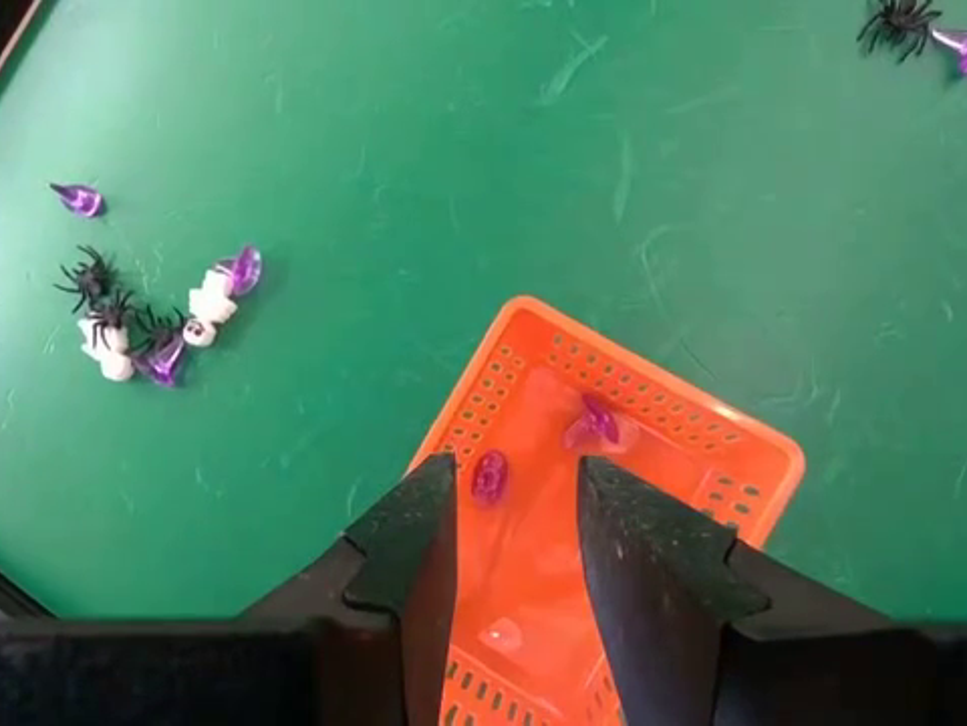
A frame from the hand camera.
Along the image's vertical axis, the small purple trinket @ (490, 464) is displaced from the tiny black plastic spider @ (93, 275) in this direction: down.
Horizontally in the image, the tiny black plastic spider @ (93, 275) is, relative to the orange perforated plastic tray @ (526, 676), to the left.
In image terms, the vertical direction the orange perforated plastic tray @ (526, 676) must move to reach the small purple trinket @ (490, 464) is up.
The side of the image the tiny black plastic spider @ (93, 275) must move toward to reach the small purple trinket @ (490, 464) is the right.
